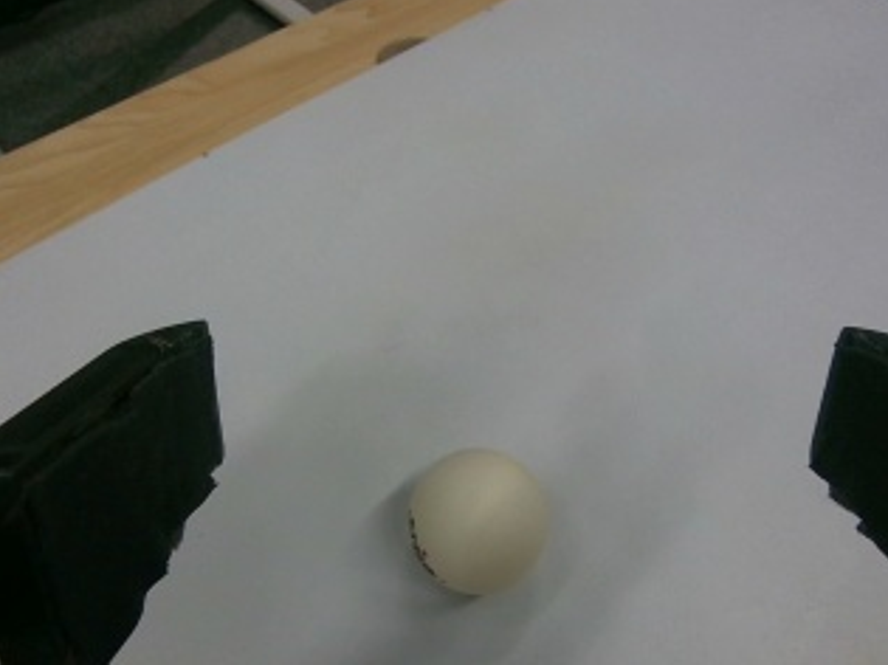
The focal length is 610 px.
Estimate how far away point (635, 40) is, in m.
0.358
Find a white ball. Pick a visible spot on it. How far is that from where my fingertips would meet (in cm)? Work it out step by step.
Where the fingertips would meet: pixel (515, 362), depth ≈ 11.2 cm
White ball: pixel (477, 522), depth ≈ 15.8 cm
Forward = object depth − fingertip depth = 15.8 − 11.2 = 4.6 cm
Right of the fingertips ≈ -0.5 cm
Down from the fingertips ≈ 4.4 cm
Distance = √(forward² + right² + down²) = √(4.6² + (-0.5)² + 4.4²) = 6.4 cm
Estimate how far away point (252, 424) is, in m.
0.209
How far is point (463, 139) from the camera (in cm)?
30.0
